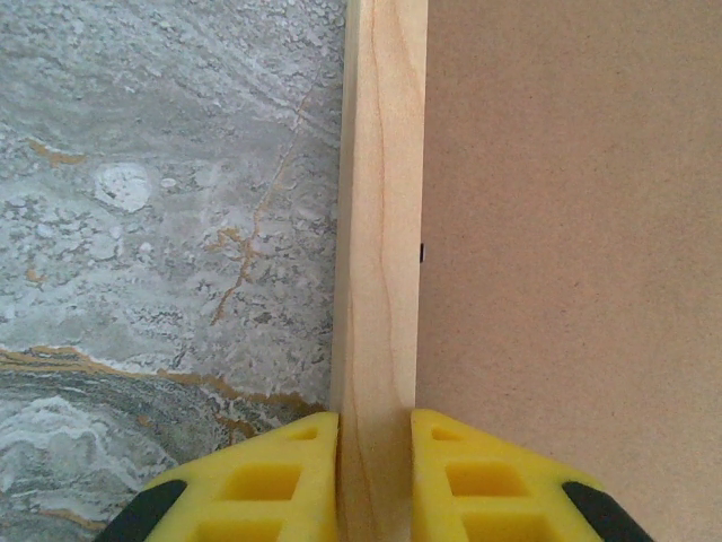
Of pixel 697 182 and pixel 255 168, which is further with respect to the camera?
pixel 697 182

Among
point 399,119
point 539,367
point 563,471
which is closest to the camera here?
point 563,471

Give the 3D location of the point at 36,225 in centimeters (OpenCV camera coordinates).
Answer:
(-6.5, -0.9, 8.6)

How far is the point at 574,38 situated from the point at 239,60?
8.8cm

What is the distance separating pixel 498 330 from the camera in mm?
109

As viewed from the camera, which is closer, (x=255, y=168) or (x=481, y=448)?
(x=481, y=448)

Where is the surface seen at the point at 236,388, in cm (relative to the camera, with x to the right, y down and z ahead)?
(-2.8, 2.5, 9.6)

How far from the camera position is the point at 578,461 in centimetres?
11.3

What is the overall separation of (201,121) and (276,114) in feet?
0.05

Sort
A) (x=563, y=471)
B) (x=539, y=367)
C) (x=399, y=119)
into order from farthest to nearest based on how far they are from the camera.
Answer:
(x=539, y=367)
(x=399, y=119)
(x=563, y=471)

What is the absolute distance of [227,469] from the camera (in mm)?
68

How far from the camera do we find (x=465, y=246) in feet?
0.35

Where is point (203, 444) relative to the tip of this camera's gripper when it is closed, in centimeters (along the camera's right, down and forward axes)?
(-3.6, 0.2, 0.1)

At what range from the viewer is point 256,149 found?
9.8 cm

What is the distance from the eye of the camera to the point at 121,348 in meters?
0.09

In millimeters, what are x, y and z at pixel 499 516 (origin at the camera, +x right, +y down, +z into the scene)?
(17, 32, 57)

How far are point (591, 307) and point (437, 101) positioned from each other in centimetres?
6.6

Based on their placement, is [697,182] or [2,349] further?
[697,182]

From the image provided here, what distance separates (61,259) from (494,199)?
0.10 meters

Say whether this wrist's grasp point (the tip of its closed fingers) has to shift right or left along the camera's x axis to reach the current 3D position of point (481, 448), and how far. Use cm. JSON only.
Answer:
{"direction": "right", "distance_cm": 1.8}

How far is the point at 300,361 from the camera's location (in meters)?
0.10

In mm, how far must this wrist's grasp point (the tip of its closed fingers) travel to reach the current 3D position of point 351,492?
11

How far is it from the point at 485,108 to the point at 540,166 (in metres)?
0.02

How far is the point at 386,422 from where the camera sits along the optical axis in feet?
0.29

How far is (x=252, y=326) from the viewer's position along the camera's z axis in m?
0.10

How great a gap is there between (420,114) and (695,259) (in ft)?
0.30

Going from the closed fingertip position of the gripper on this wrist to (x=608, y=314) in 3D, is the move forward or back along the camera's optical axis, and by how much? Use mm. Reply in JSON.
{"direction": "forward", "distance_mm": 23}
